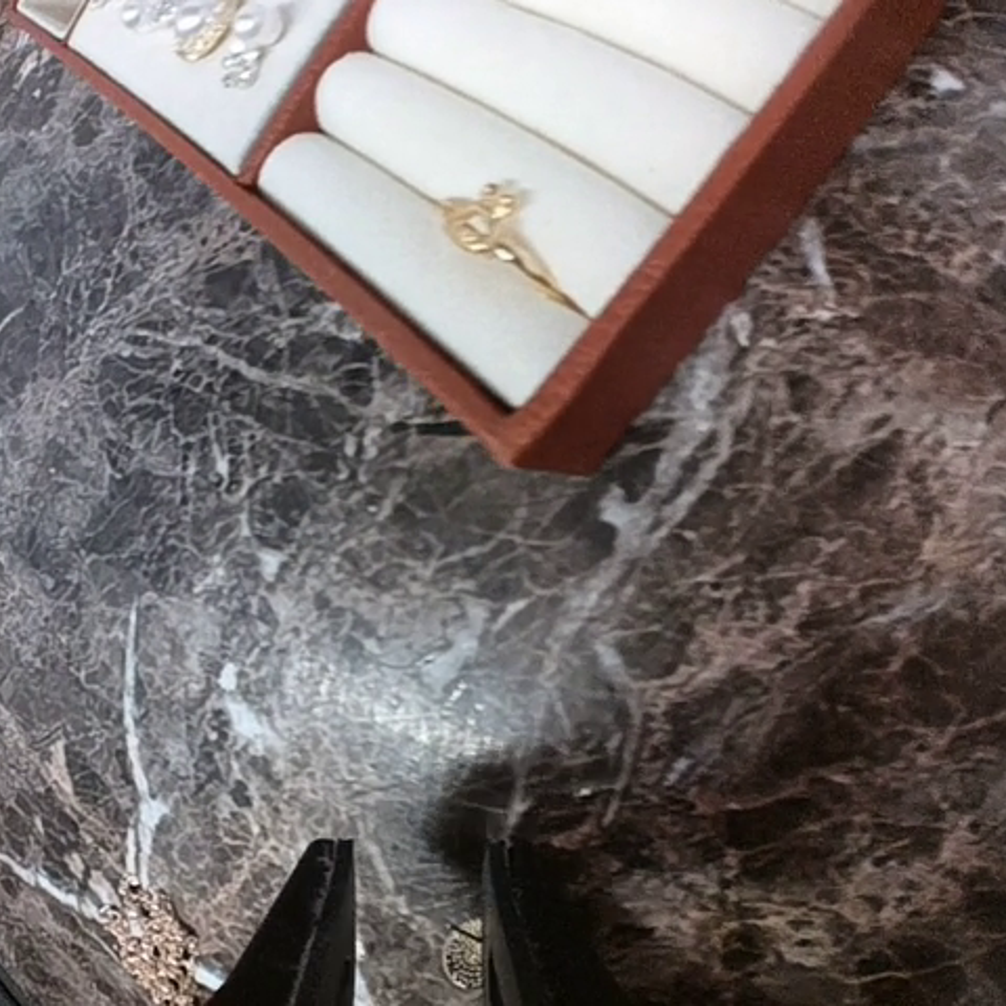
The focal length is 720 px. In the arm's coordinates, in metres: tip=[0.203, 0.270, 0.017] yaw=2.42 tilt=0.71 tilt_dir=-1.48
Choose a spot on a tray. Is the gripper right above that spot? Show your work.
Tray: pixel (722, 242)
Where the gripper would land: (450, 845)
Offset right in the picture ≈ 0.042 m
Offset up in the picture ≈ 0.078 m
Picture right, in the arm's axes = (cos(yaw), sin(yaw)) = (cos(2.42), sin(2.42)) = (-0.751, 0.661)
Picture up, in the arm's axes = (-sin(yaw), cos(yaw)) = (-0.661, -0.751)
Move = offset right × picture right + offset up × picture up = 0.042 × (-0.751, 0.661) + 0.078 × (-0.661, -0.751) = (-0.083, -0.031) m
Target = tip + move = (0.203, 0.270) + (-0.083, -0.031) = (0.120, 0.239) m
Length of the move = √((-0.083)² + (-0.031)²) = 0.089 m
Lined up (within 0.02 m)? 0.089 ≥ 0.02, so no
